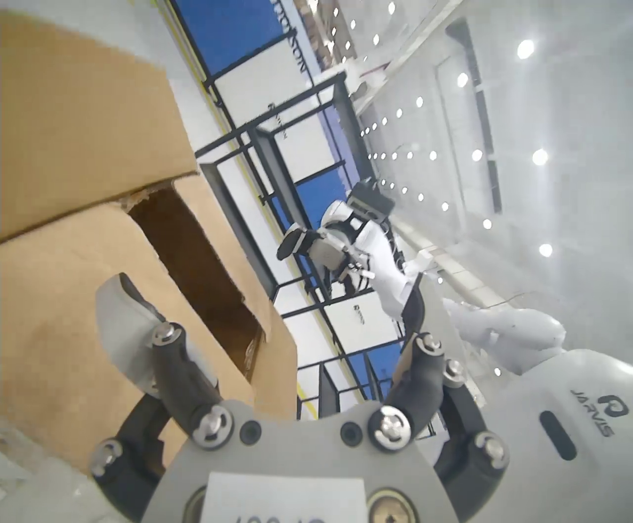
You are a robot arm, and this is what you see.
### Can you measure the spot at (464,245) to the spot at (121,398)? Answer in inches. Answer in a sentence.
Measured point to point, the spot at (464,245) and the spot at (121,398) are 236.2 inches apart.

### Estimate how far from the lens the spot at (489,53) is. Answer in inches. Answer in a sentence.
The camera sees the spot at (489,53) at a depth of 125.5 inches.

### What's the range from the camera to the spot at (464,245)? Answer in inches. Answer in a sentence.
The range from the camera to the spot at (464,245) is 194.4 inches.

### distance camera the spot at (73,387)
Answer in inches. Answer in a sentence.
From where the picture was taken, the spot at (73,387) is about 4.5 inches away.

